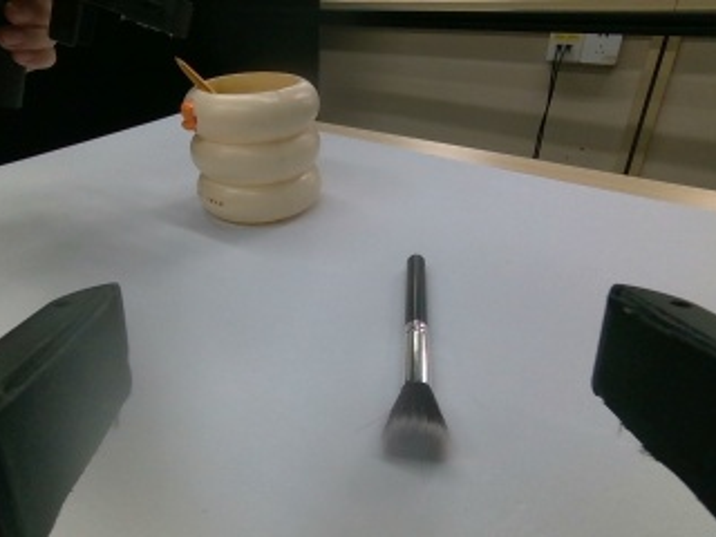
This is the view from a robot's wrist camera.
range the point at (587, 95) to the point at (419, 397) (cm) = 141
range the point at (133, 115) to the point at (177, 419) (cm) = 90
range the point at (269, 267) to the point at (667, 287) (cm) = 24
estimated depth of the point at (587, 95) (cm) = 137
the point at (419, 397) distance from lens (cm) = 21
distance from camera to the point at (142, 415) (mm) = 215
